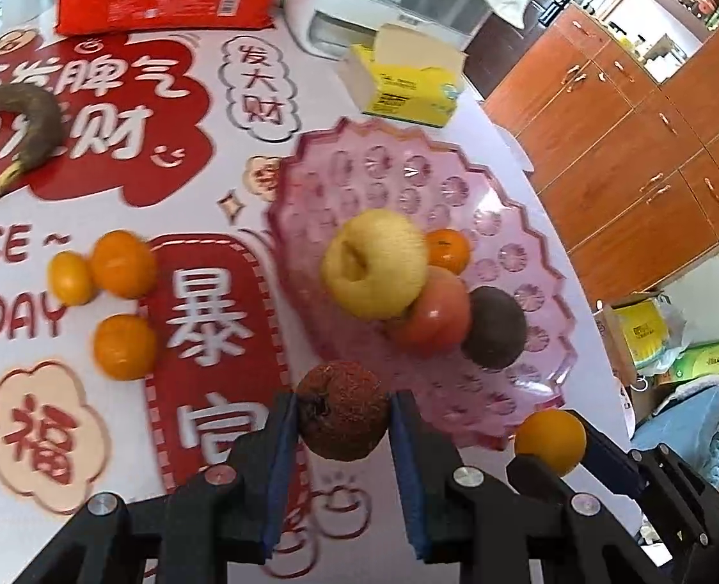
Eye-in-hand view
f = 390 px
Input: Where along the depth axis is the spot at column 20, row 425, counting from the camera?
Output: 6.1 inches
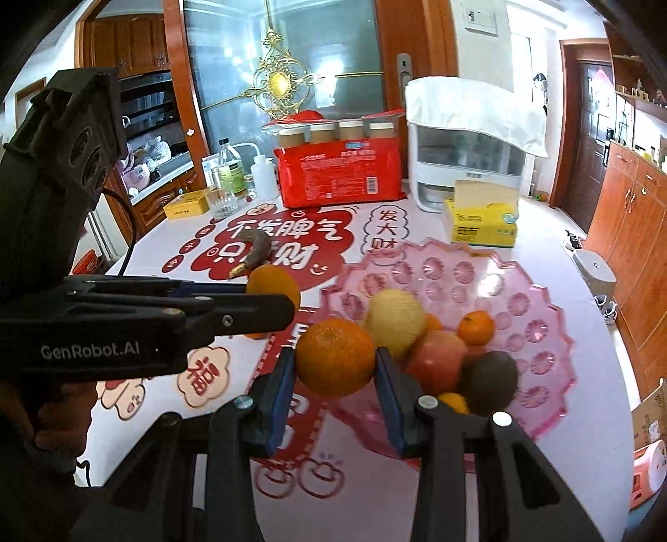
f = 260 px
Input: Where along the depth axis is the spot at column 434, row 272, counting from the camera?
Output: 12.3 inches
